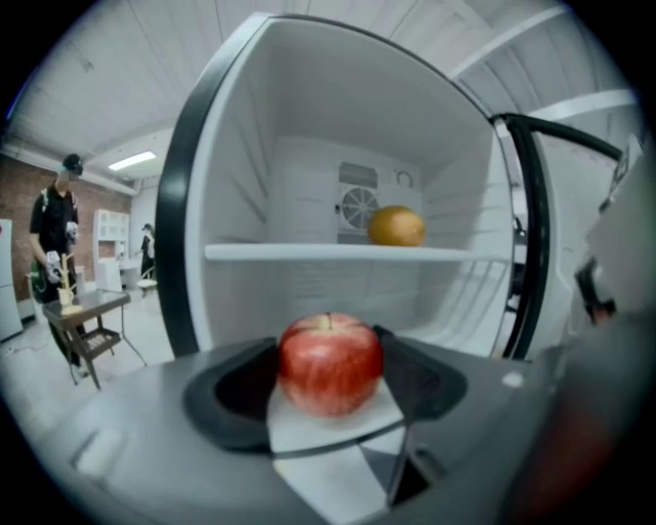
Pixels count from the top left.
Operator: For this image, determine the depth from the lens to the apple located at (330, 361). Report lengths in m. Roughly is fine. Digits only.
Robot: 0.08
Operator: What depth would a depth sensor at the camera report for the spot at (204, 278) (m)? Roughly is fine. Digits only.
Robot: 0.06
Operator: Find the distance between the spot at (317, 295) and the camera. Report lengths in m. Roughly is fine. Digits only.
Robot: 0.29
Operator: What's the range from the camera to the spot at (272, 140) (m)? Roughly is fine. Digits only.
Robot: 0.20
